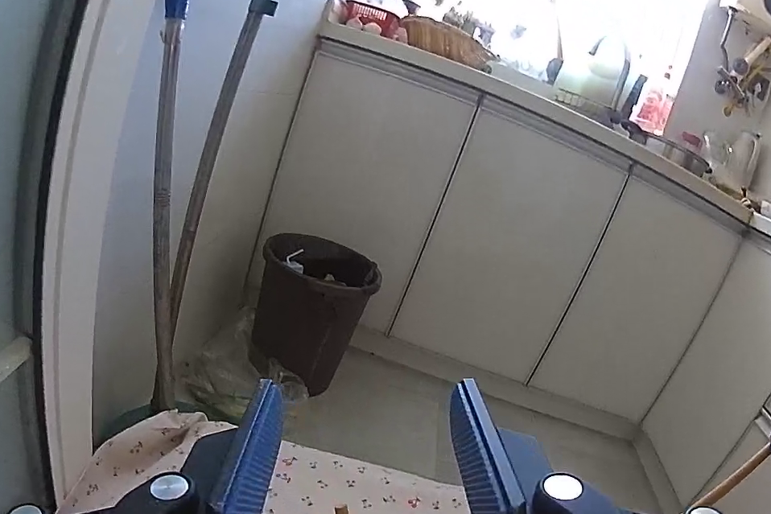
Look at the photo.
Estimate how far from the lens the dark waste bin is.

About 98.0 cm.

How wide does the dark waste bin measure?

About 21.3 cm.

